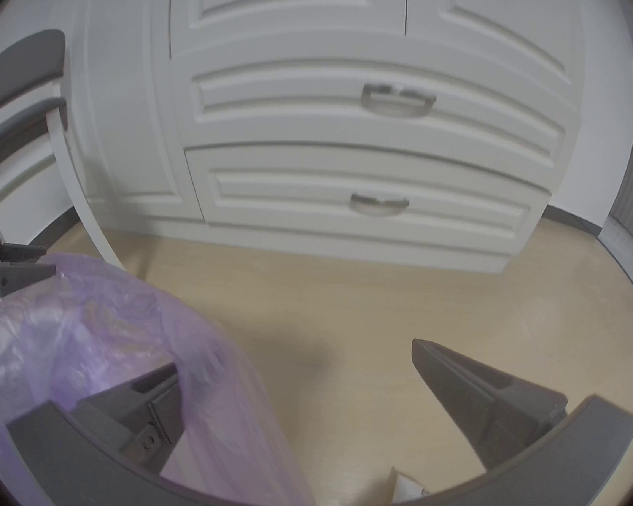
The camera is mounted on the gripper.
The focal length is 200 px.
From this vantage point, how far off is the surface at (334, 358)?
About 0.299 m.
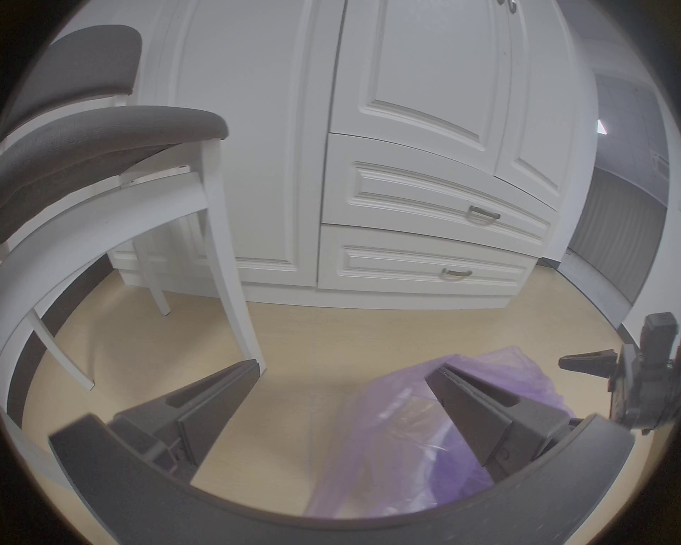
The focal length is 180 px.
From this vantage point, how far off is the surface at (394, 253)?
About 0.451 m.
